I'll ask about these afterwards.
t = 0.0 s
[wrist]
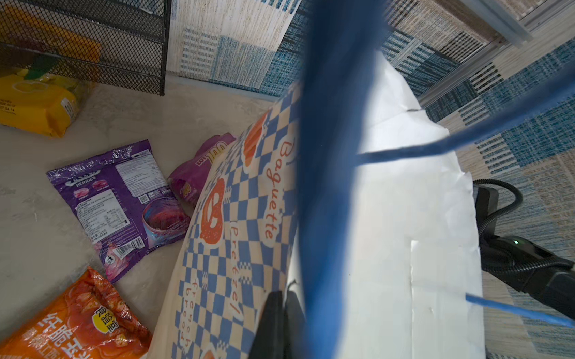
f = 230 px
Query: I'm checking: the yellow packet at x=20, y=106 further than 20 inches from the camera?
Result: No.
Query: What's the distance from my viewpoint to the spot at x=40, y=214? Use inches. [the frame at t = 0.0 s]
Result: I'd say 12 inches.
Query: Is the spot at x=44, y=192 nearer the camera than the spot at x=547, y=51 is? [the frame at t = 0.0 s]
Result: Yes.
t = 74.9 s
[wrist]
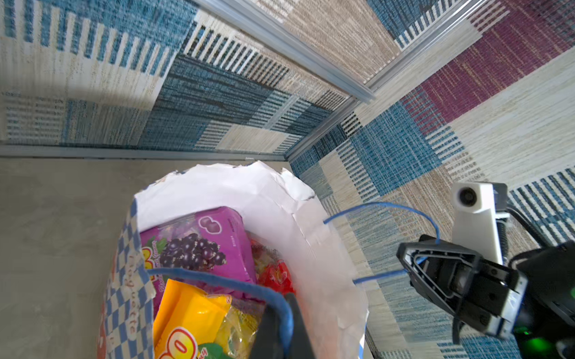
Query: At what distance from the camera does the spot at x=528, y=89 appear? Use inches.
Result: That's 21 inches.
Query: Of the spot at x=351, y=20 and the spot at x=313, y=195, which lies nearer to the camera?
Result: The spot at x=313, y=195, by the look of it.
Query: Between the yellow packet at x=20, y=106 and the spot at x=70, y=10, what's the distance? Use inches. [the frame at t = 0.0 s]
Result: Just about 7 inches.
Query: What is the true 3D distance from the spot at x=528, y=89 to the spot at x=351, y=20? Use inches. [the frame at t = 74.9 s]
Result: It's about 17 inches.
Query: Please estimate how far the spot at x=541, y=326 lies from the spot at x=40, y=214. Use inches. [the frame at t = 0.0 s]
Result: approx 41 inches
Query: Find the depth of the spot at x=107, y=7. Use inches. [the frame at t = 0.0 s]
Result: Estimated at 14 inches.
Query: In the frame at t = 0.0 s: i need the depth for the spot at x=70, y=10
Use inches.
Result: Somewhere near 13 inches.
